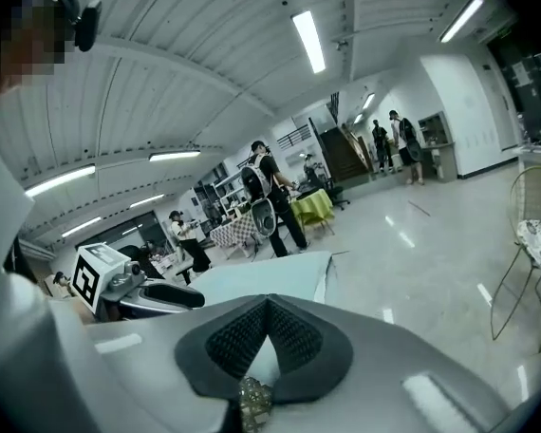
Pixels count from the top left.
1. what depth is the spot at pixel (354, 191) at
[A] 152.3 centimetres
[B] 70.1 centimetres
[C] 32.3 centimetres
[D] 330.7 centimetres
D
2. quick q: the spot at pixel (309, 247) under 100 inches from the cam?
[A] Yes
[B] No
A
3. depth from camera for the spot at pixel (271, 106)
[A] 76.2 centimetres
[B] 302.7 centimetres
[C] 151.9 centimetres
B
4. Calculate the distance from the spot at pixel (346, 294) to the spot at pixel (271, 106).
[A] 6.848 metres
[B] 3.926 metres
B
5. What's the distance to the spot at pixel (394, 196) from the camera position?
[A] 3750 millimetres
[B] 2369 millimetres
B
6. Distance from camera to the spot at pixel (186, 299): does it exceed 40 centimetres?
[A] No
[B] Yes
A
